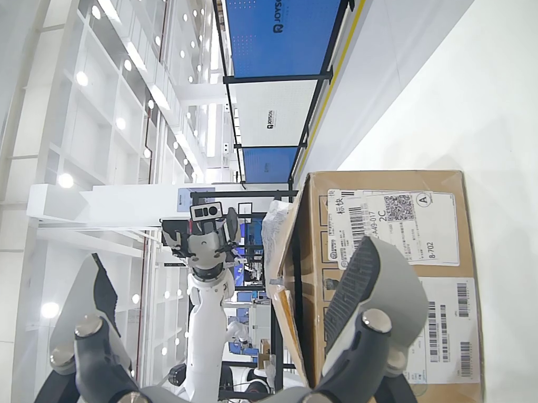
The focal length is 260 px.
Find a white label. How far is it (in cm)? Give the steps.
Location: (445, 354)
Opposite edges: (442, 278), (442, 383)
Size in the image = 383 - 278 = 105 px
Real size ≈ 9.8 cm
Depth = focal length × real size / size in the image = 260 × 9.8 / 105 = 24.3 cm
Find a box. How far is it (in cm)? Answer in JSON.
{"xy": [416, 211], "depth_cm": 25.1}
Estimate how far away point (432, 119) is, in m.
0.300
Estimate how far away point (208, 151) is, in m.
5.902
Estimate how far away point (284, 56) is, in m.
2.455
